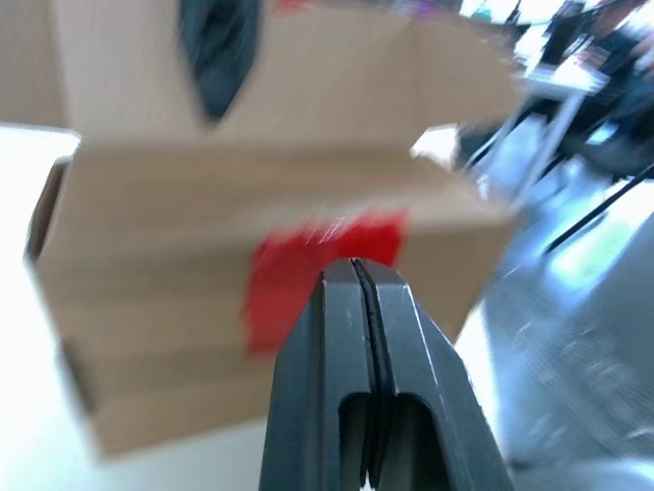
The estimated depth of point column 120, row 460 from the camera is 14.7 cm.
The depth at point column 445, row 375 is 6.1 cm.
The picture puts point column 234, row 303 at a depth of 12.0 cm.
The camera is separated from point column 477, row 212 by 13.8 cm.
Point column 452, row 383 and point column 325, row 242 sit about 6.4 cm from each other.
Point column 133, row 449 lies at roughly 15.0 cm from the camera.
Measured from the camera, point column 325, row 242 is 11.8 cm away.
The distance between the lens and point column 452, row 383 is 6.0 cm.
